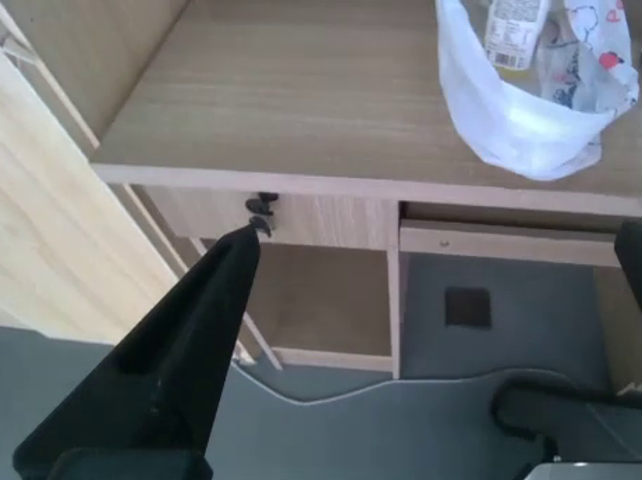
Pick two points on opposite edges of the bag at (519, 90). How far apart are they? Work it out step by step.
Real size ≈ 18.4 cm
Edge pixels: (443, 90), (638, 90)
Apparent size = 638 - 443 = 195 px
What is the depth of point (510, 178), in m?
0.446
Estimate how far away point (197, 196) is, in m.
0.514
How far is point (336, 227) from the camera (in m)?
0.546
